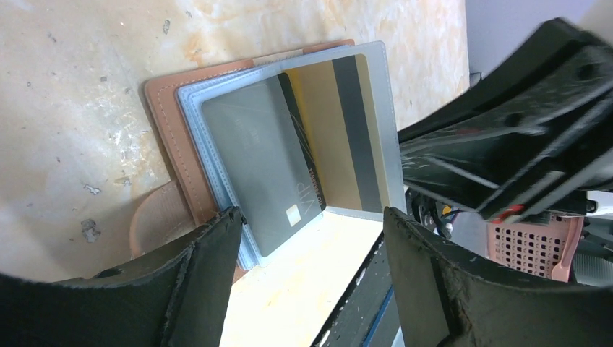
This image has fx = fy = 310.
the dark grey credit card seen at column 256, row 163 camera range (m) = 0.158
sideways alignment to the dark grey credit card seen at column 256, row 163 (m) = 0.027 to the left
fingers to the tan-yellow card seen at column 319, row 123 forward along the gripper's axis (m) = 0.051
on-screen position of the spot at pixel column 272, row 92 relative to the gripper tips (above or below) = above
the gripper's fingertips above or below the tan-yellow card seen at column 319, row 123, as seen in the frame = below
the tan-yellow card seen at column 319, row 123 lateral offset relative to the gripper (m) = 0.004 to the right
